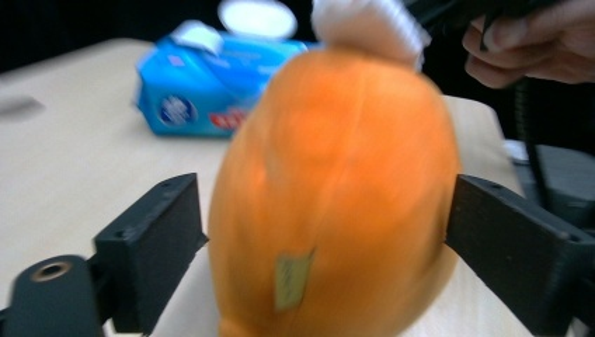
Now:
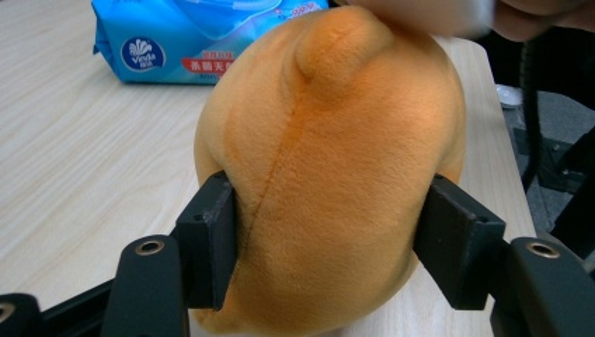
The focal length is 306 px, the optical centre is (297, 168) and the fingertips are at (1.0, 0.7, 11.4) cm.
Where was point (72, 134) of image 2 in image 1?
[108, 182]
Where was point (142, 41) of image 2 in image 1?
[177, 100]
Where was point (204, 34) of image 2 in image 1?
[231, 94]
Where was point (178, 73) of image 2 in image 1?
[206, 127]
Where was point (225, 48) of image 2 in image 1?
[249, 106]
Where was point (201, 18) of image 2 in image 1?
[230, 81]
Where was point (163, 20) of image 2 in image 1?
[197, 82]
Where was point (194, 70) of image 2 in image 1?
[220, 125]
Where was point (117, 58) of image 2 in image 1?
[154, 114]
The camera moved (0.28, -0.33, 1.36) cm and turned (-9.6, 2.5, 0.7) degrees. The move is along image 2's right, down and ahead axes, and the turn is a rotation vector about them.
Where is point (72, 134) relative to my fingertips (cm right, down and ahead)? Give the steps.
Same point in image 1: (108, 182)
Lens distortion: small, but the parallax is too slight for a reliable depth
Depth by eye ≈ 22.9 cm
Right of the camera ≈ -17.1 cm
Down from the camera ≈ -2.6 cm
From the fingertips = (right, down, depth) − fingertips = (-17.1, -2.6, 22.9) − (1.0, 0.7, 11.4) = (-18.1, -3.3, 11.5) cm
Between the fingers? no
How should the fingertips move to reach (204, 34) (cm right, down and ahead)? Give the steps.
Same point in image 1: (231, 94)
Lens distortion: small
Corrected for the turn = (231, 94) rotated by (9.6, -2.5, -0.7) degrees = (211, 37)
Parallax in x = 211 − 204 = 7 px, too small to triangulate
Depth by eye ≈ 24.1 cm
Right of the camera ≈ -7.4 cm
Down from the camera ≈ -10.7 cm
From the fingertips = (right, down, depth) − fingertips = (-7.4, -10.7, 24.1) − (1.0, 0.7, 11.4) = (-8.4, -11.4, 12.7) cm
Between the fingers? no
